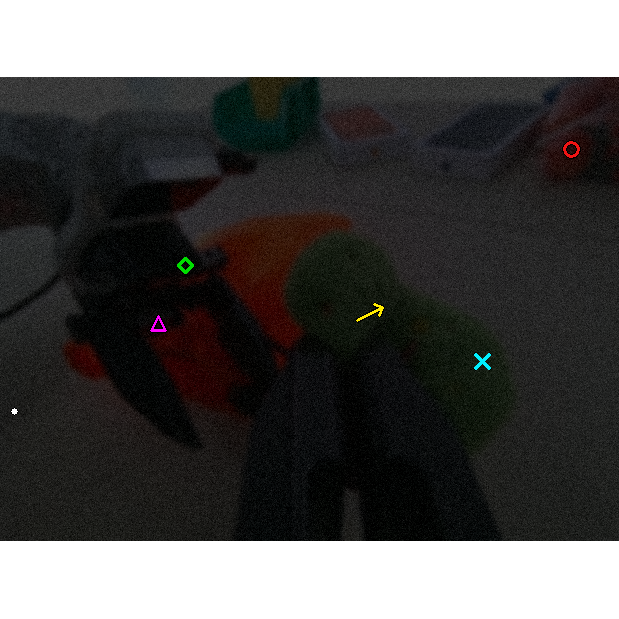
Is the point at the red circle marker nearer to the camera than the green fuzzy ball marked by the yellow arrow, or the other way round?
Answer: the green fuzzy ball marked by the yellow arrow
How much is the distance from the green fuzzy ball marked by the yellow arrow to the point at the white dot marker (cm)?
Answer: 25.4 centimetres
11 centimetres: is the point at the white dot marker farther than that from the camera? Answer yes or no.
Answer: yes
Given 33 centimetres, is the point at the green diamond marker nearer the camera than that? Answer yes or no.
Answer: yes
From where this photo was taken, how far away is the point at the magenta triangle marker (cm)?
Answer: 17.7 centimetres
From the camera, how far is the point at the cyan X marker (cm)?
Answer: 9.6 centimetres
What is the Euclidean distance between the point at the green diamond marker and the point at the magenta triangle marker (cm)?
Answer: 3.0 centimetres
